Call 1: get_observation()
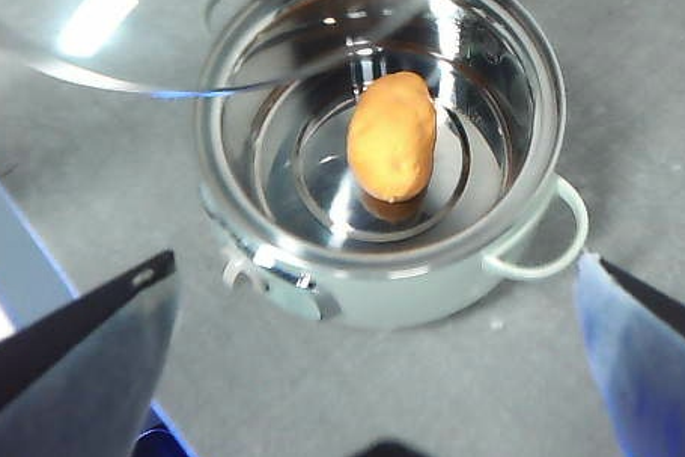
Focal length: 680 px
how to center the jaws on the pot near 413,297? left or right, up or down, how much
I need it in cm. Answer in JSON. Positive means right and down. {"right_cm": 2.1, "down_cm": 16.7}
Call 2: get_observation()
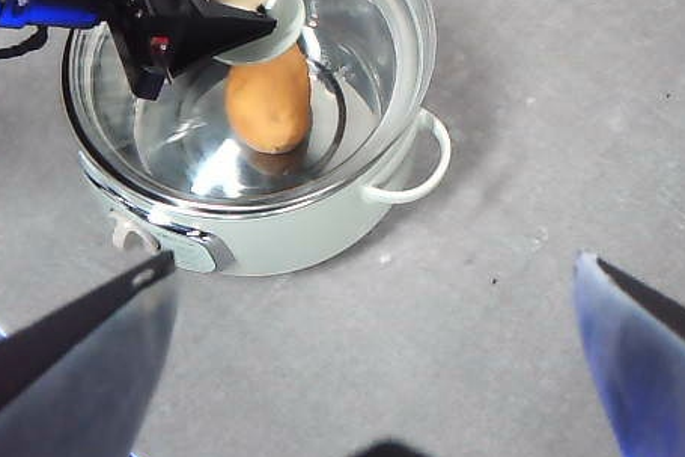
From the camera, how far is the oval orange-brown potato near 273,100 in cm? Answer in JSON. {"answer_cm": 47.3}
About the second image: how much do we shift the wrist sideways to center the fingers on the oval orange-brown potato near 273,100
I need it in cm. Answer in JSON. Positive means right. {"right_cm": -7.3}
